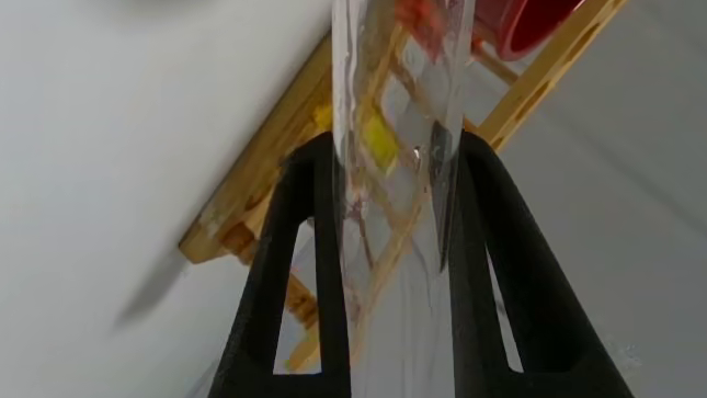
Between pixel (658, 217) and pixel (125, 197), which is nearer the lens? Pixel (125, 197).
Pixel (60, 306) or pixel (624, 239), farther from camera? Pixel (624, 239).
Is pixel (612, 220) nearer to the camera than pixel (87, 66), or the other way round? Pixel (87, 66).
Guess how far pixel (1, 146) is from the lens. A rough figure will do. Don't use digits. Twenty centimetres.
I want to know how far pixel (612, 220) is from pixel (1, 146). A rough figure will do. Don't use digits. Forty centimetres.
